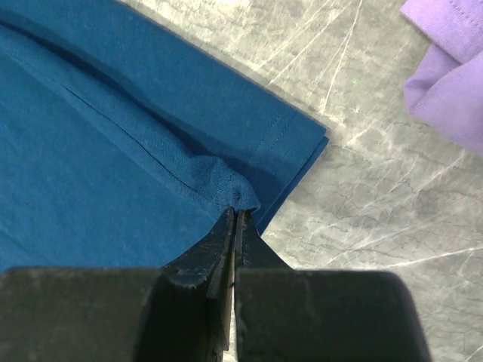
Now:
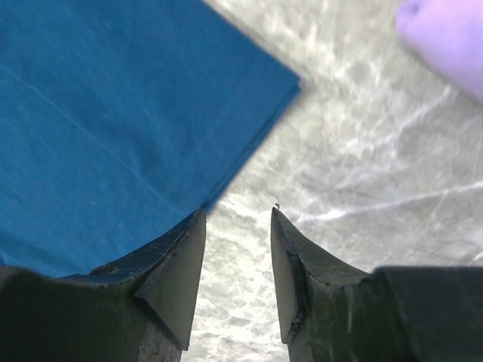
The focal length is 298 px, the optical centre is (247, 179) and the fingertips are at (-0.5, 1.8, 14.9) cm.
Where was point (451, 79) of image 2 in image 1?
[465, 148]
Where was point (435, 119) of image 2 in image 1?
[453, 181]
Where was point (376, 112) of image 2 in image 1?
[391, 175]
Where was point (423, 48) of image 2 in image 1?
[435, 125]
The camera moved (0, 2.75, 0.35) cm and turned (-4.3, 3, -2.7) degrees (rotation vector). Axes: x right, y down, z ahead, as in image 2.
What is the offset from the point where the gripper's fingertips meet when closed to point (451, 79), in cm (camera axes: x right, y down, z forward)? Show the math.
Same point in image 1: (465, 148)
Lens distortion: small
Corrected for the turn = (465, 148) rotated by (4.3, -3, 2.7) degrees = (445, 136)
Parallax in y = 136 - 79 = 57 px
Pixels from centre = 136 - 179 = -43 px
Depth = (focal length * move down - pixels from centre * move ahead) / parallax = (298 * 2.75 - (-43) * 0.35) / 57 = (819.5 - (-15.05)) / 57 = 834.55 / 57 = 14.6 cm
Right of the camera ~ 10.2 cm
Down from the camera ~ -5.0 cm
Offset = (right, down, depth) - fingertips = (10.2, -5.0, 14.6) - (-0.5, 1.8, 14.9) = (10.7, -6.8, -0.3) cm
Between the fingers? no
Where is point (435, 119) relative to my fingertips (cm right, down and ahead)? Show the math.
Same point in image 1: (453, 181)
Lens distortion: small
Corrected for the turn = (453, 181) rotated by (4.3, -3, 2.7) degrees = (431, 168)
Parallax in y = 168 - 119 = 49 px
Pixels from centre = 168 - 179 = -11 px
Depth = (focal length * move down - pixels from centre * move ahead) / parallax = (298 * 2.75 - (-11) * 0.35) / 49 = (819.5 - (-3.85)) / 49 = 823.35 / 49 = 16.8 cm
Right of the camera ~ 10.8 cm
Down from the camera ~ -3.4 cm
Offset = (right, down, depth) - fingertips = (10.8, -3.4, 16.8) - (-0.5, 1.8, 14.9) = (11.3, -5.2, 1.9) cm
Between the fingers? no
